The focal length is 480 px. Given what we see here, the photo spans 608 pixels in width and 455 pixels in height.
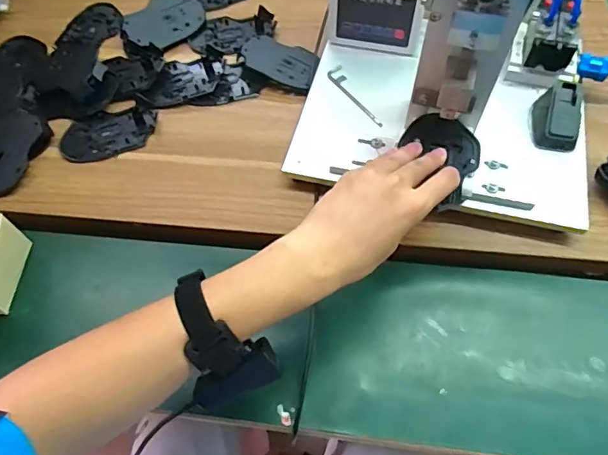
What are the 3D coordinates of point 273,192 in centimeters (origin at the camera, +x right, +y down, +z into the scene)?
(-3.3, -3.8, 52.7)

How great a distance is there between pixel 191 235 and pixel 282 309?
19.8cm

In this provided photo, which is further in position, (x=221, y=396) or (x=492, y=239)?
(x=492, y=239)

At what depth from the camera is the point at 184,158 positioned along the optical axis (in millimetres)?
553

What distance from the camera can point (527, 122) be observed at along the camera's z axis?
20.90 inches

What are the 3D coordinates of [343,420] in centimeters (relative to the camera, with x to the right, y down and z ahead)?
(3.6, 17.5, 43.8)

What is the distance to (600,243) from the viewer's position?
1.583 ft

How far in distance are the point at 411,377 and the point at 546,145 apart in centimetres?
27.6

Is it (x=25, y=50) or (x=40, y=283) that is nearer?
(x=40, y=283)

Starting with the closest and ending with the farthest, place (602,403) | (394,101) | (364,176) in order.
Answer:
1. (364,176)
2. (602,403)
3. (394,101)

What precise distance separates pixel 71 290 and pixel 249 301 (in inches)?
11.31

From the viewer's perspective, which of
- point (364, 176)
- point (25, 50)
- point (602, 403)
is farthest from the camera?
point (25, 50)

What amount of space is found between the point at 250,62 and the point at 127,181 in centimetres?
21.2

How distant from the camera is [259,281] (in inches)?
14.12

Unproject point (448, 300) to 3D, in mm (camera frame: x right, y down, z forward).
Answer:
(145, 74, 491)

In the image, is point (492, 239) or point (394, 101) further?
point (394, 101)

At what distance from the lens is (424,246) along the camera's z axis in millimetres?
497

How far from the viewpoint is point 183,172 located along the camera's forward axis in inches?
21.20

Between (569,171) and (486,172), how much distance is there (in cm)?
8.9

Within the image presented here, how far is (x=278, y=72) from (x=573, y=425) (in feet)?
1.576

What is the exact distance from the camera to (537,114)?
523 mm

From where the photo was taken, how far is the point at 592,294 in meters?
0.485

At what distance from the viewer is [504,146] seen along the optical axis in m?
0.510
